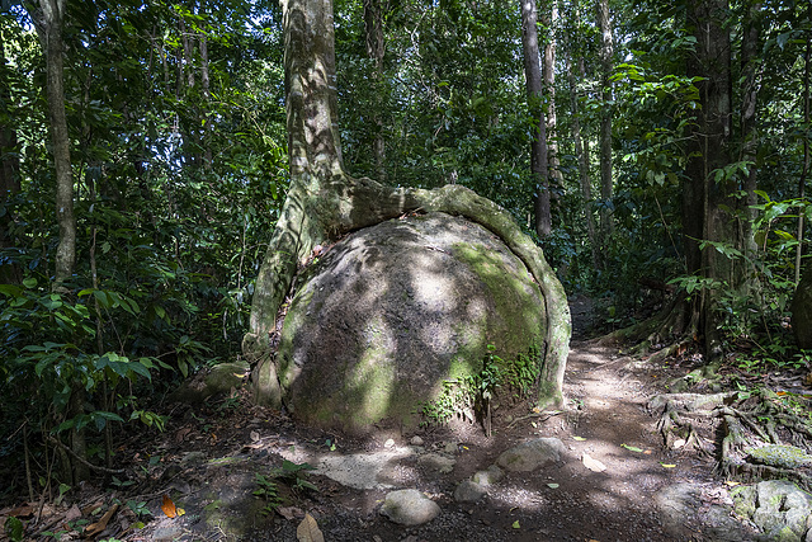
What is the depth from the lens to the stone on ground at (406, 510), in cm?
278.9
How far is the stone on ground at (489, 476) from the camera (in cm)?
314.3
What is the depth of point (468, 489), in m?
2.967
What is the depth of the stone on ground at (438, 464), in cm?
333.8
